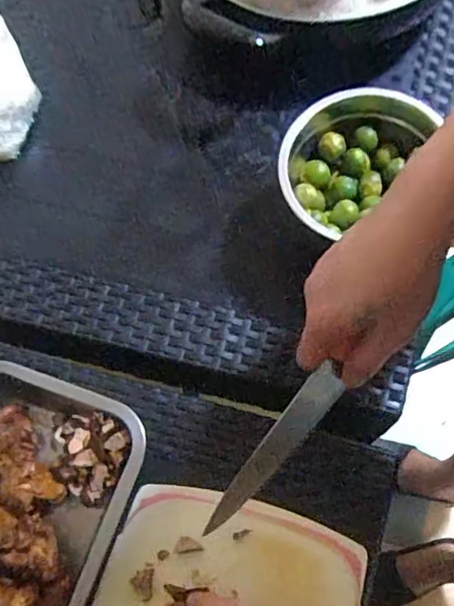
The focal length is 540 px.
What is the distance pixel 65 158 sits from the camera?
654 millimetres

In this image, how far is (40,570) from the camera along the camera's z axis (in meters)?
0.433

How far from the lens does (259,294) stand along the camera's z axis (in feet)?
1.873

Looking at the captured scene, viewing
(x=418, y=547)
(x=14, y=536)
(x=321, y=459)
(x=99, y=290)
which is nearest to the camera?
(x=14, y=536)

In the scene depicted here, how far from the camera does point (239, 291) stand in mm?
575

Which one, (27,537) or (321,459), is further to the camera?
(321,459)

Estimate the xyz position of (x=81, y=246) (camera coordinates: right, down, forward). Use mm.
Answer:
(-151, -51, 606)

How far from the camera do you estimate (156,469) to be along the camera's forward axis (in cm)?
49.6

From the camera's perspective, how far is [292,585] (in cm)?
43.9

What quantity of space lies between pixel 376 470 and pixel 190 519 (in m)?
0.183

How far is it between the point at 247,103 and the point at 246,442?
1.210 feet

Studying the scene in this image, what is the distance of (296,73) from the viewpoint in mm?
641

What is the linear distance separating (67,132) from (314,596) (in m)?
0.550

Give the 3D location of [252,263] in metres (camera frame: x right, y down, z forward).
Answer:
(0.028, -0.035, 0.590)

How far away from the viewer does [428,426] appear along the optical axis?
1.278 meters

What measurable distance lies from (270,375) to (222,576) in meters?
0.197

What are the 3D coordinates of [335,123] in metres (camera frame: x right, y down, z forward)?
(0.104, -0.160, 0.569)

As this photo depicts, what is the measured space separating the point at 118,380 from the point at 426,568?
83.5 centimetres

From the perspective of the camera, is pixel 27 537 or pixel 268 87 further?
pixel 268 87

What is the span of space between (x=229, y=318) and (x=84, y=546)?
0.267m

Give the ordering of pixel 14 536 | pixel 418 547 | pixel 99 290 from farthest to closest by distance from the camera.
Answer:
pixel 418 547 > pixel 99 290 > pixel 14 536

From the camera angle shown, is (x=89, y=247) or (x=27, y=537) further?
(x=89, y=247)

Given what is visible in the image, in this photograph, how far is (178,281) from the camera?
58.2cm
